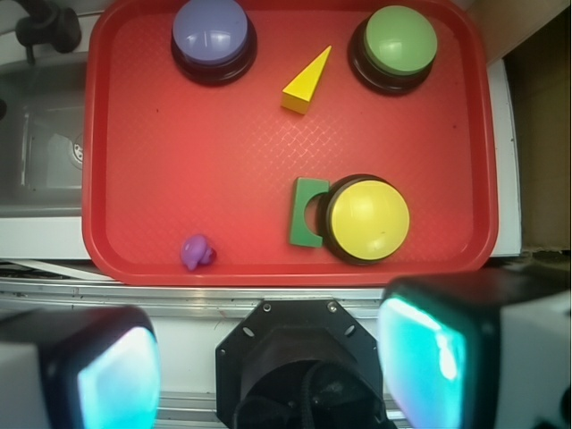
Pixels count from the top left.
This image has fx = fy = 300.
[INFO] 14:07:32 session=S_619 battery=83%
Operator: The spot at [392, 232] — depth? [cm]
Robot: 26.3 centimeters.
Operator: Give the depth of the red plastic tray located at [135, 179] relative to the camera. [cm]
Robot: 29.5 centimeters.
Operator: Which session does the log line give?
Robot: Session S_619
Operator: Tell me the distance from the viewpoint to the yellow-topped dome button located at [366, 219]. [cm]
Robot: 26.2 centimeters.
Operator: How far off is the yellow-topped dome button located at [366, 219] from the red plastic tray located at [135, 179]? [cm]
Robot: 22.9 centimeters.
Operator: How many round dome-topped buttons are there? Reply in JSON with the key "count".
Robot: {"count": 3}
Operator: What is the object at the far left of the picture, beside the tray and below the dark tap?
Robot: It is a gray sink basin with a drain.
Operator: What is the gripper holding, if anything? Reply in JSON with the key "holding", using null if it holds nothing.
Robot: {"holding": null}
